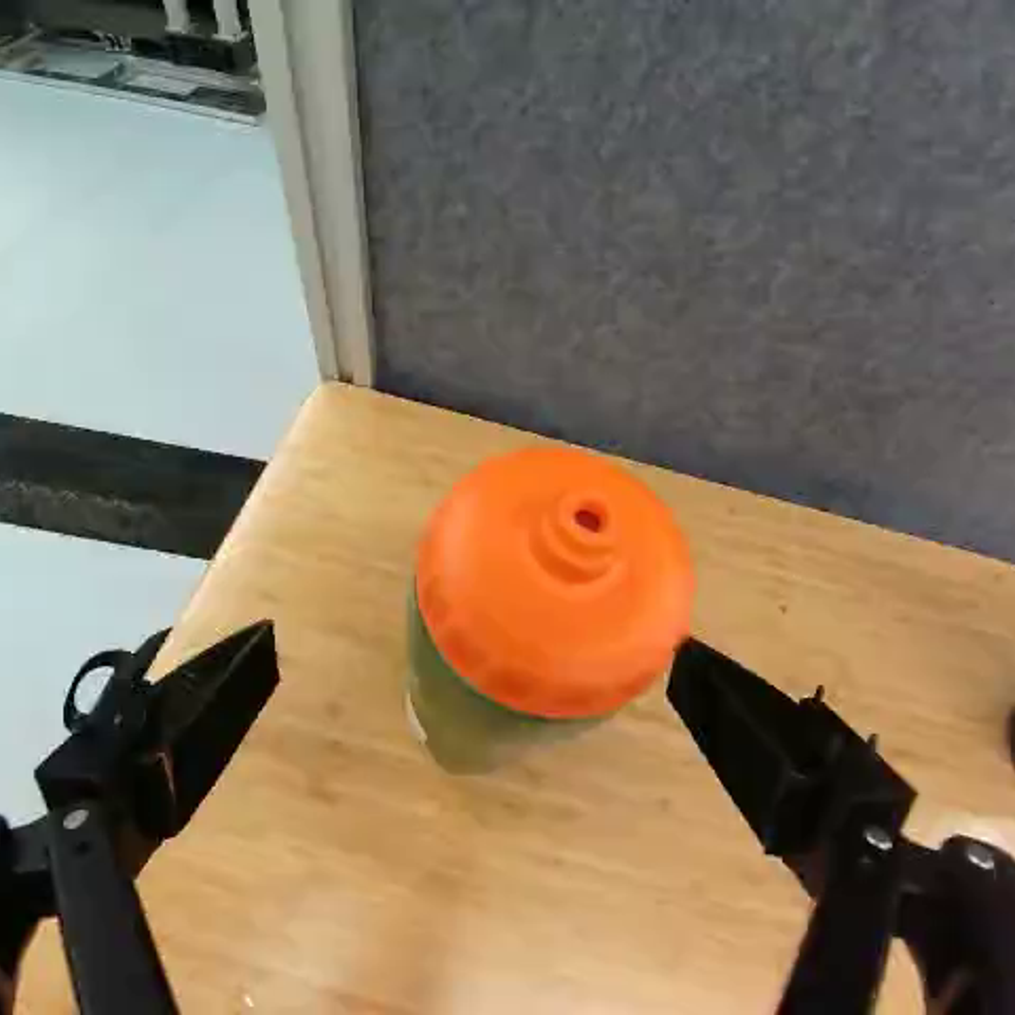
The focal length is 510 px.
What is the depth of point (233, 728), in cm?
15.2
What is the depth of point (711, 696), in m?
0.156
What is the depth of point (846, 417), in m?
0.350
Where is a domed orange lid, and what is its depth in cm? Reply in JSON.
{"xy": [555, 578], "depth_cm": 11.2}
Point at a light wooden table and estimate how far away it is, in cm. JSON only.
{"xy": [349, 846], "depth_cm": 26.0}
